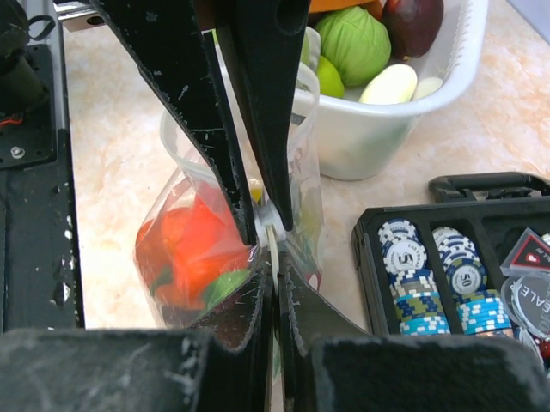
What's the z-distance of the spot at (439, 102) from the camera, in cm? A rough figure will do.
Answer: Around 29 centimeters.
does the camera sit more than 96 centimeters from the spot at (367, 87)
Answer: no
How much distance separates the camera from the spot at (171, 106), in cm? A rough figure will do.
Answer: 9 centimeters.
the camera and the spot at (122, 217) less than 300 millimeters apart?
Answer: no
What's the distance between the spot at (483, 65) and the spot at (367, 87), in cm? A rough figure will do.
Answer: Somewhere around 23 centimeters.
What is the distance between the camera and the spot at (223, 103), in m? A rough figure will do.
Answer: 0.09 meters, roughly.
